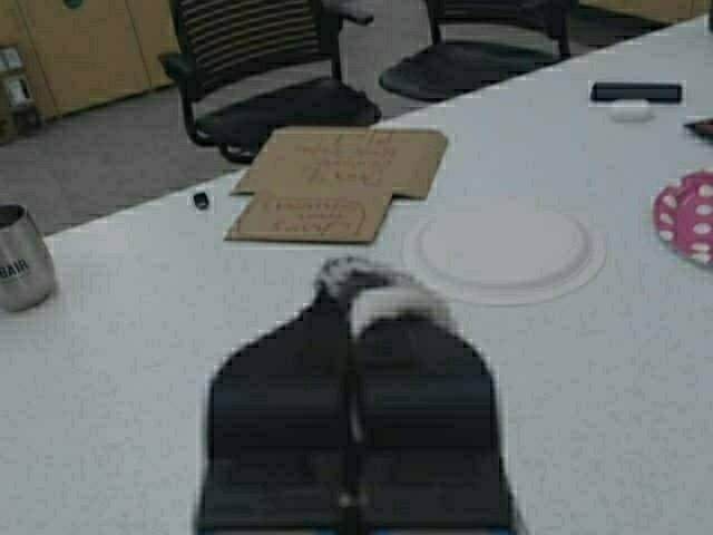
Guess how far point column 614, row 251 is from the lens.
Roughly 717mm

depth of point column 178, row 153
Roughly 3053mm

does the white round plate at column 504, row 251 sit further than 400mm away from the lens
Yes

